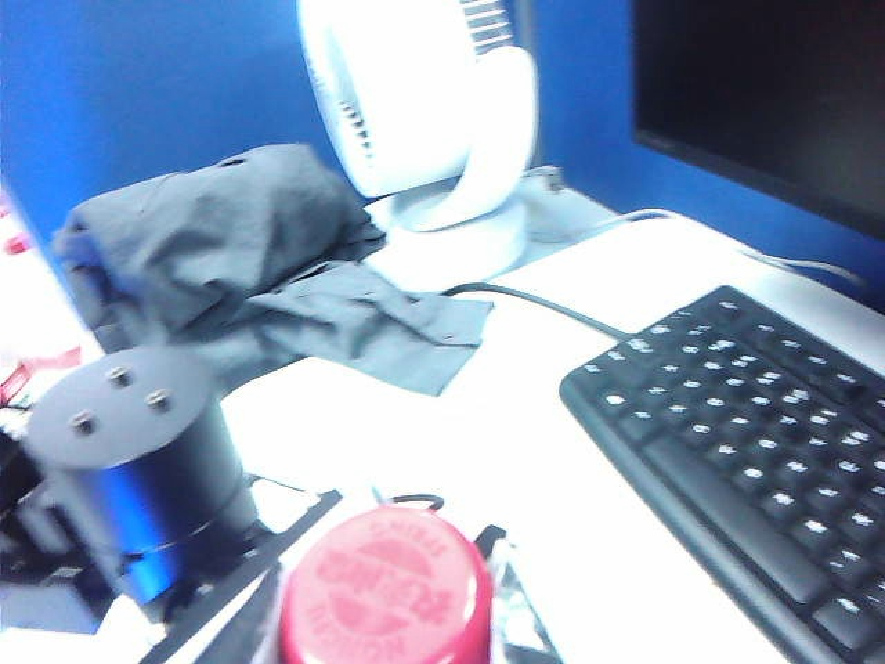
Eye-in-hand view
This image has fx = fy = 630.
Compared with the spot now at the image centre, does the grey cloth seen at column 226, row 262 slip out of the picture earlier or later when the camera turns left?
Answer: later
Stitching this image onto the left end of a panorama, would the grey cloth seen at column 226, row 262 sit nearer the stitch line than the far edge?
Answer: no
